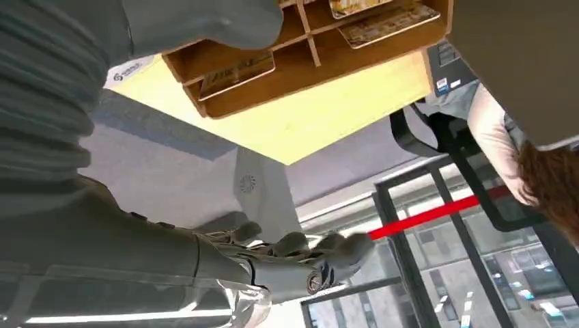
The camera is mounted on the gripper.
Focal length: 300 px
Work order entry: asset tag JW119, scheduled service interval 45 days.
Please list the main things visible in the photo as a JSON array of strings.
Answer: ["robotic hand", "wooden compartment box", "flat card-like items", "table", "chair", "person", "windows", "floor"]
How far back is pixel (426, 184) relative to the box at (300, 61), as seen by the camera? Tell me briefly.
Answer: 308.3 cm.
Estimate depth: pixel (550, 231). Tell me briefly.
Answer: About 237.7 cm.
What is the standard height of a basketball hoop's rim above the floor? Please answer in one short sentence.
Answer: The rim of a standard basketball hoop is 10 feet, or about 3.05 metres, above the floor.
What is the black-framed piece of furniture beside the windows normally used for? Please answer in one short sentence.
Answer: It is a chair, which is normally used for sitting.
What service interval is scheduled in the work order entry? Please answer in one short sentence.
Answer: The scheduled service interval is 45 days.
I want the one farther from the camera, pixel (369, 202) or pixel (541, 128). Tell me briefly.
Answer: Pixel (369, 202).
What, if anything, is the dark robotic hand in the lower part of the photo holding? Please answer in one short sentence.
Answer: The hand does not appear to be holding anything.
